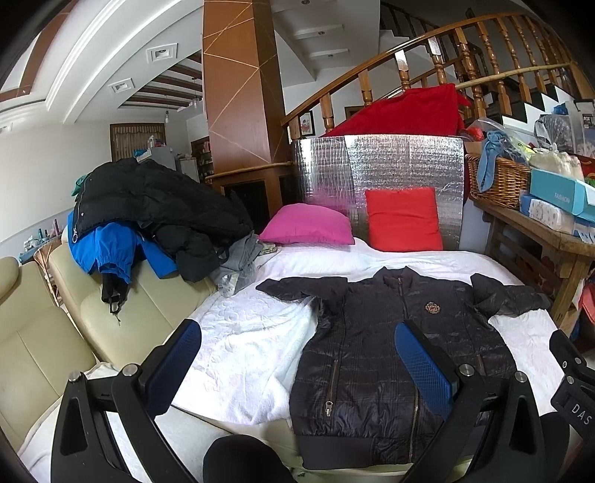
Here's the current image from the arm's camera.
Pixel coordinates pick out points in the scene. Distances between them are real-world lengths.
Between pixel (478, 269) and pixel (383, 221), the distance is 21.9 inches.
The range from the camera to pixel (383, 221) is 44.6 inches.
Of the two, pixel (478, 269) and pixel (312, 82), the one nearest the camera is pixel (478, 269).
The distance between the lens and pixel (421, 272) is 31.1 inches.
